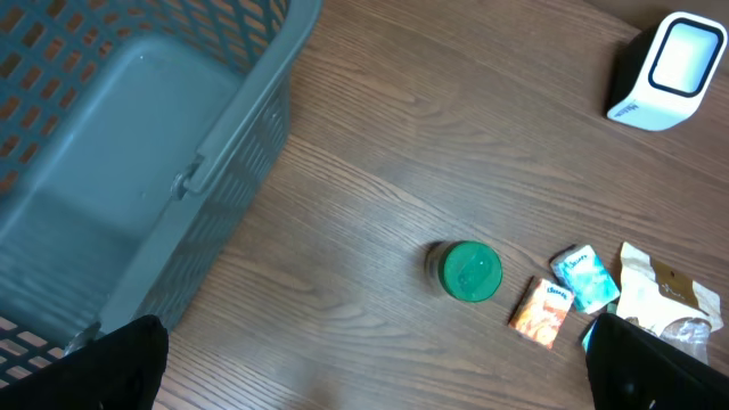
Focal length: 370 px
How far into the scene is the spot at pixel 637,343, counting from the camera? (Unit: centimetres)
8.0
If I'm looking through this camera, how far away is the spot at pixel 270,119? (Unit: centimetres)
33.1
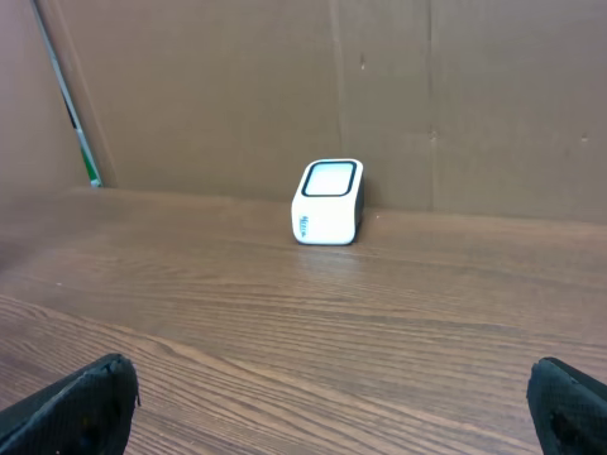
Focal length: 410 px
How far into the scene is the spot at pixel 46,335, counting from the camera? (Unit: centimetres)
46.8
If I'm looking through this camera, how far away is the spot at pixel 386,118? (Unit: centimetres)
60.7
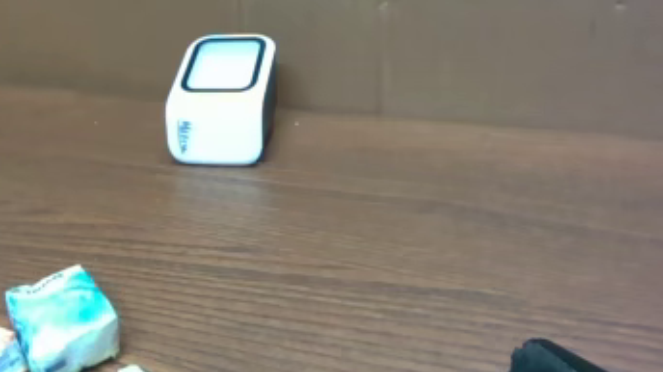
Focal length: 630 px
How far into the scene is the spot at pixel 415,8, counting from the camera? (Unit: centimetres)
59.5
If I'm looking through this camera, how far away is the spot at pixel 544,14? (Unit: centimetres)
56.5
